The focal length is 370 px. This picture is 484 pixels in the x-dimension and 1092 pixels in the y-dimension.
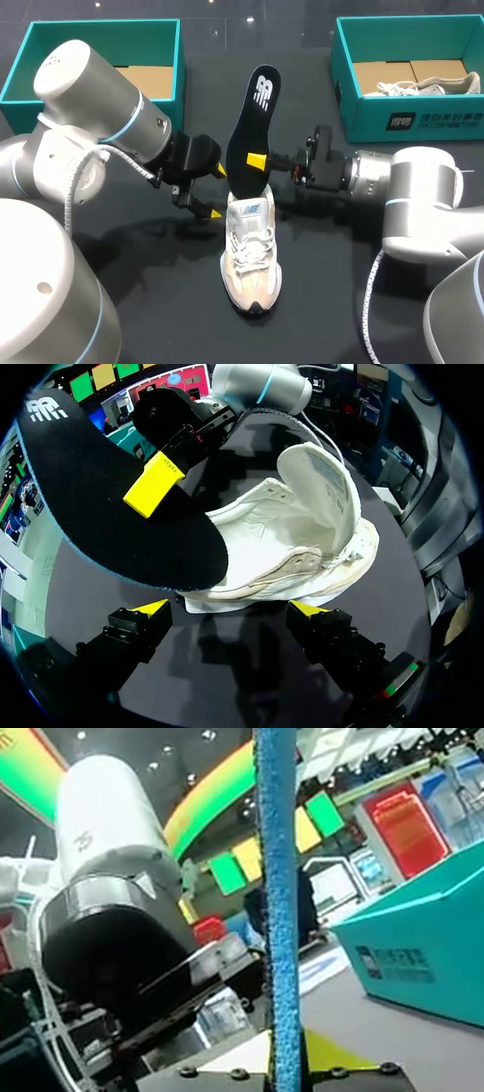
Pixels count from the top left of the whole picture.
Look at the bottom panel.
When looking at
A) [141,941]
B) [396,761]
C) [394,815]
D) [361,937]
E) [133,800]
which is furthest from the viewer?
[396,761]

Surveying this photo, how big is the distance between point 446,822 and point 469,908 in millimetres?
7996

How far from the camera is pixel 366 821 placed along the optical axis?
24.276 ft

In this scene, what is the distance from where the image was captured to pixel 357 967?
1.927ft

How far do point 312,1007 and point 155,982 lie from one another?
0.611m

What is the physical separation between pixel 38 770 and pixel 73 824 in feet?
23.063

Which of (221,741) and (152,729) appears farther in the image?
(221,741)

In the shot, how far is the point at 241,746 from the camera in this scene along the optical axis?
7349mm

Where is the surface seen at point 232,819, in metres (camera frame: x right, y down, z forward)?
(-0.237, -2.018, 8.095)

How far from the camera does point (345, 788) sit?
8110 mm

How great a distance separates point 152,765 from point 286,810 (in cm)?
776.3

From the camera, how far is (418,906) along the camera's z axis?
31.1 centimetres

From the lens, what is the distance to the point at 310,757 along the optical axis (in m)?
8.047

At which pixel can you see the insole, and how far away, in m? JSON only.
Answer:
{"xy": [281, 812], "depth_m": 0.070}

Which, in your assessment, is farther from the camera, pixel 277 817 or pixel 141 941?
pixel 141 941

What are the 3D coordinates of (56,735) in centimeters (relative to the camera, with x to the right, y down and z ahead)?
(-334.5, -296.9, 537.8)

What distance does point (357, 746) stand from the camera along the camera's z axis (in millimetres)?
7924

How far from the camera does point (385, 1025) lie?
1.466 feet
